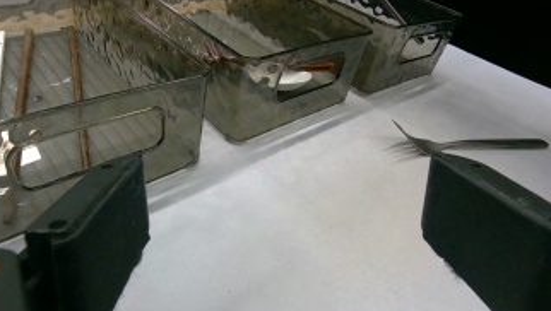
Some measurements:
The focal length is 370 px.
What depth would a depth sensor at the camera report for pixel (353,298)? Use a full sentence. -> The scene depth at pixel (353,298) is 21.6 cm.
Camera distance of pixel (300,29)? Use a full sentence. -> By my estimate, pixel (300,29) is 40.8 cm from the camera.
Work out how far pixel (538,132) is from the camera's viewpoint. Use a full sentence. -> The distance from the camera to pixel (538,132) is 41.9 cm.
